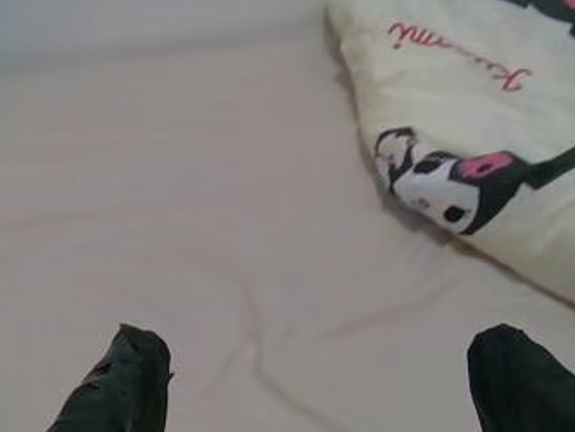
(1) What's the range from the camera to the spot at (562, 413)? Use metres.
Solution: 0.081
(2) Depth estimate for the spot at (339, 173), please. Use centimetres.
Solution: 71.3
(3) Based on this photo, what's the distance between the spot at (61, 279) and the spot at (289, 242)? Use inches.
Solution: 8.1
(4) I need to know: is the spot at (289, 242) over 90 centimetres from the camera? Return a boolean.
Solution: false
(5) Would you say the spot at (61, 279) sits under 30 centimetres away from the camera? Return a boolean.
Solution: false
